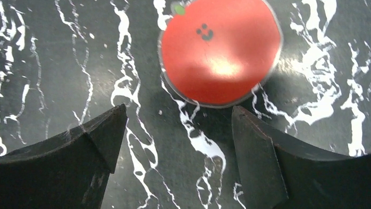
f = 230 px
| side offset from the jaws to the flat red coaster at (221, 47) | right by 3.1cm |
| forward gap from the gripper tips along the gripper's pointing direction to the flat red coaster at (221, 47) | 4.3cm |
